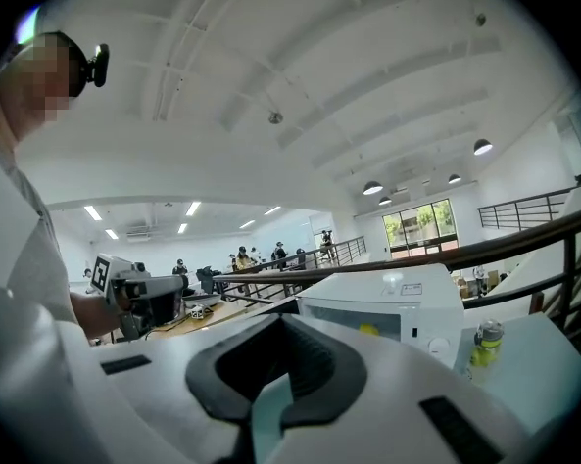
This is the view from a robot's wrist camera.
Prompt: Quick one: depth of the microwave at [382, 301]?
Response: 26 cm

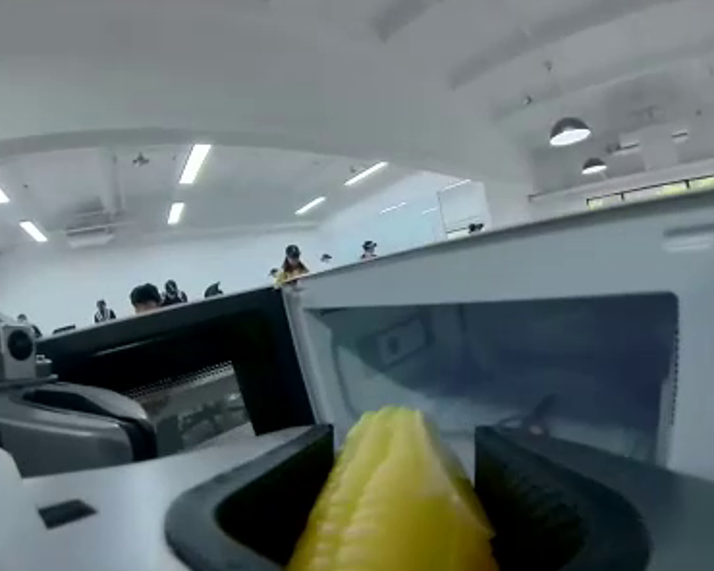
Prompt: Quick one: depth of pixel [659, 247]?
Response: 5 cm

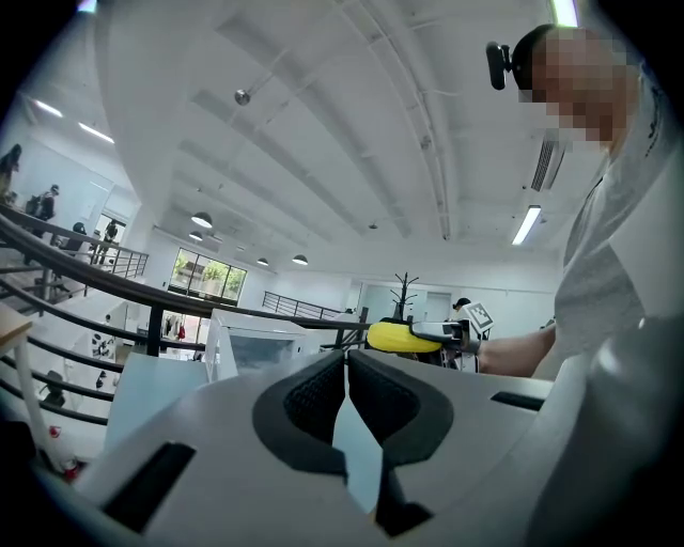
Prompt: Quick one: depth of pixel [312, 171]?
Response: 313 cm

